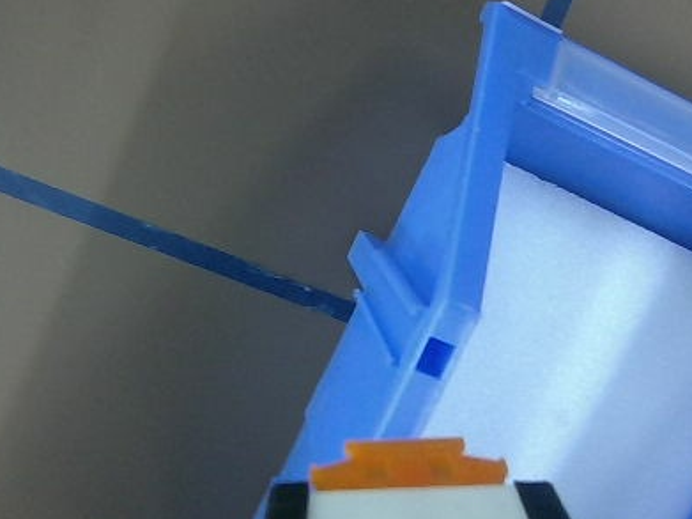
From the camera's point of view, which is nearer: the blue bin at pixel [487, 158] or the button at pixel [411, 468]? -> button
distance camera pixel [344, 123]
Use centimeters. Roughly is fine. Number only. -> 35
What's the camera's distance to pixel [39, 57], in centimeters? Roughly is fine. Number only. -> 32
